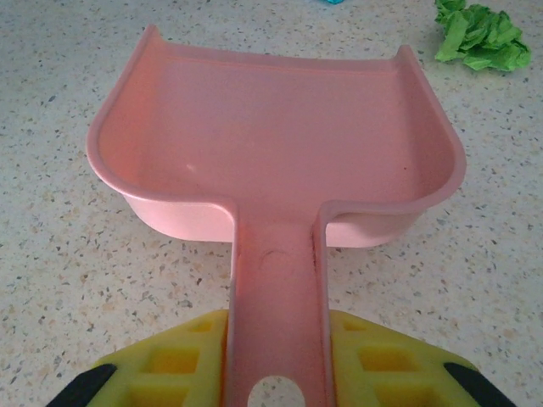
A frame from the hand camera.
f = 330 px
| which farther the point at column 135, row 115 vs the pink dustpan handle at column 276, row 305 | the point at column 135, row 115 |
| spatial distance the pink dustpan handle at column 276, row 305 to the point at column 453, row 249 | 5 inches |
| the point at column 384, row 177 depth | 6 inches |
